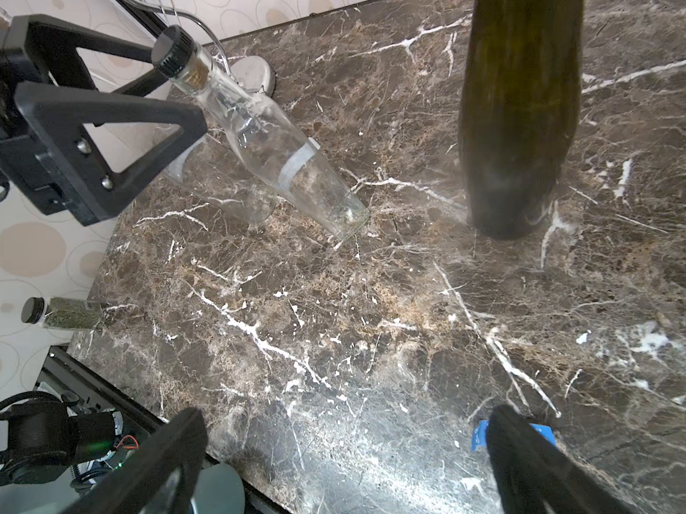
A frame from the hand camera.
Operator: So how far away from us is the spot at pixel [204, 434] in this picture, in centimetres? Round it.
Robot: It's roughly 10cm from the lens.
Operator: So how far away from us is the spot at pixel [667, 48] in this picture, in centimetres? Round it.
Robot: It's roughly 30cm from the lens.
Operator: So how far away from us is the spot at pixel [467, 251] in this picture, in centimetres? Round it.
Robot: It's roughly 34cm from the lens.
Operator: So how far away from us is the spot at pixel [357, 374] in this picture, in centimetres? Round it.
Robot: It's roughly 36cm from the lens.
